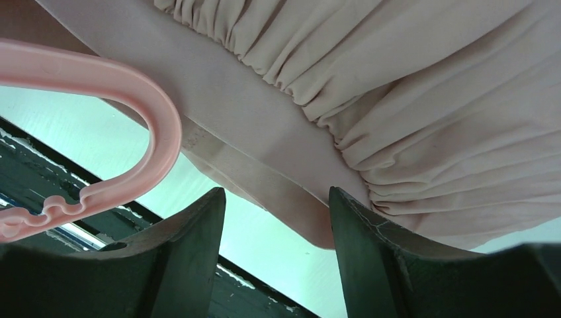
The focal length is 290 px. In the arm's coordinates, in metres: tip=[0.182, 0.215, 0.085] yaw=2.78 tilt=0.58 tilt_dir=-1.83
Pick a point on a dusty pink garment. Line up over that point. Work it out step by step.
Dusty pink garment: at (425, 76)
Going straight down, the gripper lands at: (283, 149)
Offset right in the picture ≈ 0.077 m
Offset up in the picture ≈ 0.058 m
Picture right, in the arm's axes = (cos(yaw), sin(yaw)) = (cos(2.78), sin(2.78)) = (-0.935, 0.354)
Picture up, in the arm's axes = (-sin(yaw), cos(yaw)) = (-0.354, -0.935)
Move = offset right × picture right + offset up × picture up = 0.077 × (-0.935, 0.354) + 0.058 × (-0.354, -0.935) = (-0.093, -0.027) m
Goal = tip + move = (0.182, 0.215) + (-0.093, -0.027) = (0.089, 0.188) m
Length of the move = √((-0.093)² + (-0.027)²) = 0.097 m
Already lined up (within 0.02 m)? 0.097 ≥ 0.02, so no
